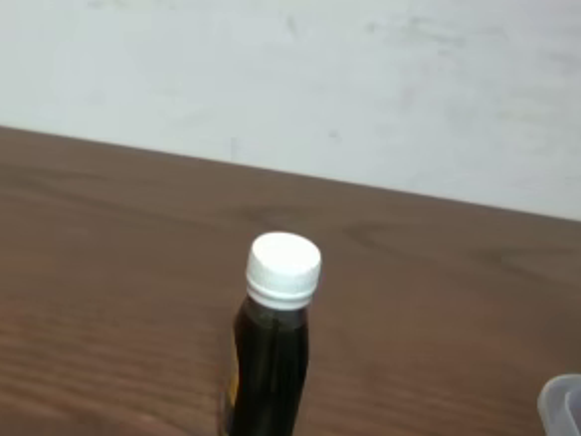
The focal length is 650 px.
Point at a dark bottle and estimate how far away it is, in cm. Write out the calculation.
Pixel: (283, 263)
Edges: (234, 347), (307, 358)
Size in pixels = √((307 - 234)² + (358 - 347)²) = 74 px
Physical size ≈ 3.2 cm
Distance from the camera = focal length × physical size / size in pixels = 650 × 3.2 / 74 = 28.1 cm
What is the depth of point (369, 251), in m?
0.51
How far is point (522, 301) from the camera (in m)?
0.48
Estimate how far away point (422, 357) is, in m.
0.41
